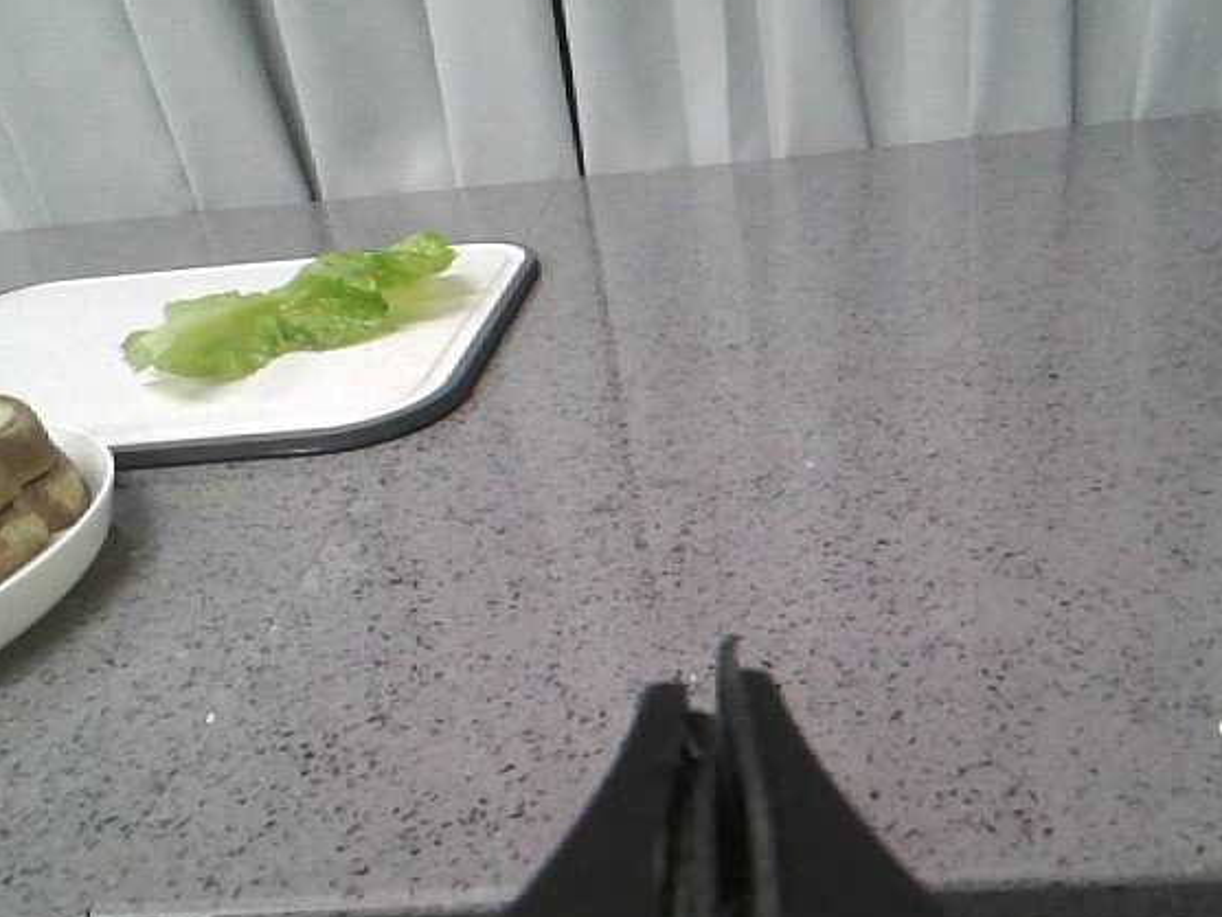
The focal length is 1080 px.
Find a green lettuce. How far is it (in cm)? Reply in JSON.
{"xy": [292, 308], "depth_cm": 47.8}
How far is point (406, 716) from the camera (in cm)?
25.2
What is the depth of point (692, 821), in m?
0.088
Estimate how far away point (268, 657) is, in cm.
27.9
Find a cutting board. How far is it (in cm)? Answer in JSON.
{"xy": [327, 393], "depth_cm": 42.2}
